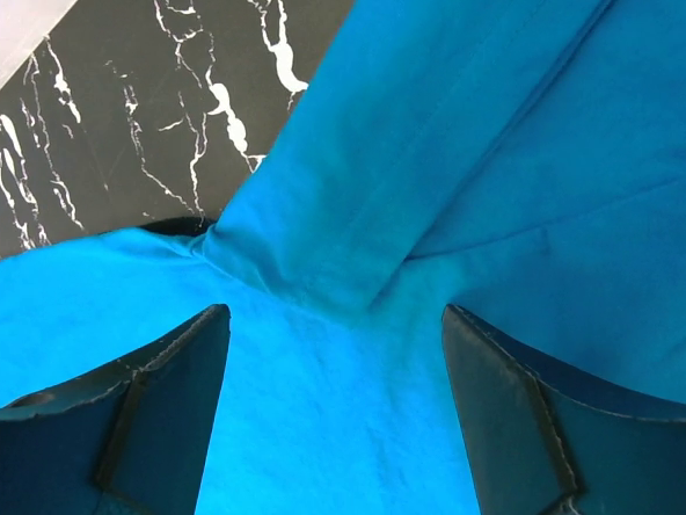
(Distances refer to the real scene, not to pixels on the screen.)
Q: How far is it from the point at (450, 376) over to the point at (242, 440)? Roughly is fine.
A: Around 13 centimetres
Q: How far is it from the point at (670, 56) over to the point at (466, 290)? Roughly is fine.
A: Around 8 centimetres
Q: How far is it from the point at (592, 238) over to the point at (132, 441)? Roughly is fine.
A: Around 12 centimetres
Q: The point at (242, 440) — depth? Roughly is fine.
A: Around 22 centimetres
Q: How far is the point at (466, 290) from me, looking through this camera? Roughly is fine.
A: Around 15 centimetres
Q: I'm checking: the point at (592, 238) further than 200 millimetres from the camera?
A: No
